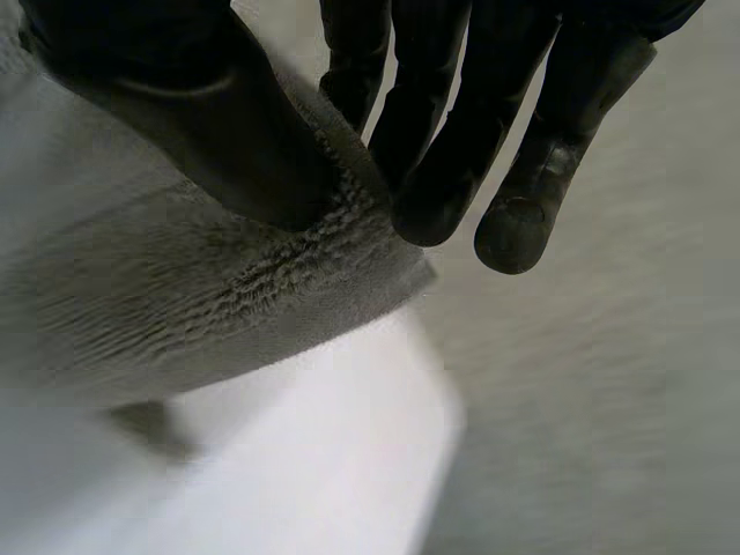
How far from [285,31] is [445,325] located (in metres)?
0.498

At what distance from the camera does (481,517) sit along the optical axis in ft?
2.452

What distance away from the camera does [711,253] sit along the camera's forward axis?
0.535 m

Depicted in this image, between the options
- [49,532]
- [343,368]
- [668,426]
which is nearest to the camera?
[49,532]

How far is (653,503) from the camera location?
636 mm

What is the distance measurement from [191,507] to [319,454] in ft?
0.440

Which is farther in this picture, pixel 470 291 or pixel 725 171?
pixel 470 291

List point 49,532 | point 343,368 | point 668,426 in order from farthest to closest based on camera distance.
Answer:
point 668,426 → point 343,368 → point 49,532

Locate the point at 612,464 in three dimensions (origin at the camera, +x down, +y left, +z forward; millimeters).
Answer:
(272, -352, 645)

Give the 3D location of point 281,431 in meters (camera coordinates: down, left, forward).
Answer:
(0.132, 0.071, 0.380)

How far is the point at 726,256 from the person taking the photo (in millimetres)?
530

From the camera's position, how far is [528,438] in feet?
2.241

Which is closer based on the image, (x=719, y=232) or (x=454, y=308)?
(x=719, y=232)

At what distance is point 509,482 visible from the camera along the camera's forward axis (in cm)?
71.2

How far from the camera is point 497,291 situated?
2.120 ft

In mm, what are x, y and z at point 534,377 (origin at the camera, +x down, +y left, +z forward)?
(150, -244, 656)

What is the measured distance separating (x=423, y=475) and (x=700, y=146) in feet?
1.615

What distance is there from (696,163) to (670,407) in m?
0.314

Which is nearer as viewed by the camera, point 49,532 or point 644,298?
point 49,532

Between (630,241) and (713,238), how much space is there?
0.086 meters

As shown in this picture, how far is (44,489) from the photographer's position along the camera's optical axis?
0.764 feet

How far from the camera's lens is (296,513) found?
35.4cm

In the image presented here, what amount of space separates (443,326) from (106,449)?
1.654ft
